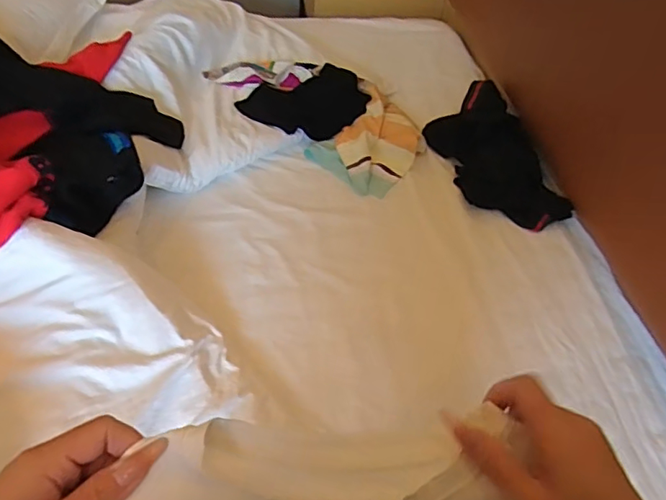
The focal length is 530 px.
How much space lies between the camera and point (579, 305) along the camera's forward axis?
3.169 feet

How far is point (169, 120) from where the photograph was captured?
115.6 centimetres

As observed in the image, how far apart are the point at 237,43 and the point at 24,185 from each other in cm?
79.2

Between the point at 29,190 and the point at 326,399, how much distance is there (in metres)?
0.58

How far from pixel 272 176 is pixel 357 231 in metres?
0.24

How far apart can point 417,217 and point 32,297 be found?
2.403ft

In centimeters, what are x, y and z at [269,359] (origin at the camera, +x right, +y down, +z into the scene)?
(-10.6, 18.3, 88.0)

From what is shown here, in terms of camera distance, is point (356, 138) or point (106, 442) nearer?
point (106, 442)

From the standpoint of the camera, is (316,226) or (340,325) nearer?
(340,325)

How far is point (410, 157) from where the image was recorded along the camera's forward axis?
1.23 m

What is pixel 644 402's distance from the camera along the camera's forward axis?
0.87 meters

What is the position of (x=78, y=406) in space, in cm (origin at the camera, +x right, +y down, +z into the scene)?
(-35.3, 21.7, 72.9)

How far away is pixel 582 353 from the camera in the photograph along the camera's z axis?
3.072 feet

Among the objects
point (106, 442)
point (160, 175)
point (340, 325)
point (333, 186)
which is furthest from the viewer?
point (333, 186)

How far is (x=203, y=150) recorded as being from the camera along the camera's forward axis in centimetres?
115.8

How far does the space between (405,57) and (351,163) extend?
513mm

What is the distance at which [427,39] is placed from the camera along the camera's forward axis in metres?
1.57

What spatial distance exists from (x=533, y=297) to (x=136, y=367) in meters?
0.70

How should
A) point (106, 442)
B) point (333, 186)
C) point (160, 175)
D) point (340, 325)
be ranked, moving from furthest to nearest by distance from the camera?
point (333, 186), point (160, 175), point (340, 325), point (106, 442)

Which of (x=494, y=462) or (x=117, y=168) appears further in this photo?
(x=117, y=168)

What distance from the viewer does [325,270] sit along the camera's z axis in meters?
1.04

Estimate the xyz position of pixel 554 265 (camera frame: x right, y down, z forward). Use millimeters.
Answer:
(433, 30, 1032)

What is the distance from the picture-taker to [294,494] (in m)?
0.29
